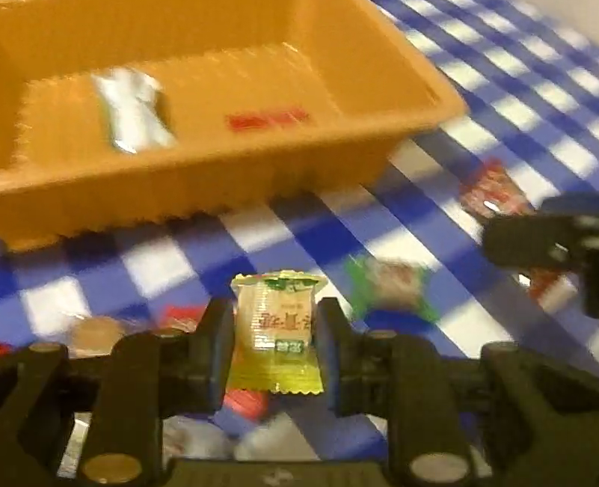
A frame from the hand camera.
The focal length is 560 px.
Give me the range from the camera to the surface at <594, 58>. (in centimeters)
Approximately 45.3 centimeters

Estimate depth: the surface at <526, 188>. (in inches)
Approximately 12.8 inches

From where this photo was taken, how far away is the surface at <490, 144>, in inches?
Approximately 13.8 inches

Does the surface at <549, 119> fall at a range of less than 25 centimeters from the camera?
No

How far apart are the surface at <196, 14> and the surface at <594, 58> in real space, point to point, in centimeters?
Approximately 36.5 centimeters

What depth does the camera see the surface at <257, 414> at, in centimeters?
Approximately 22.1 centimeters

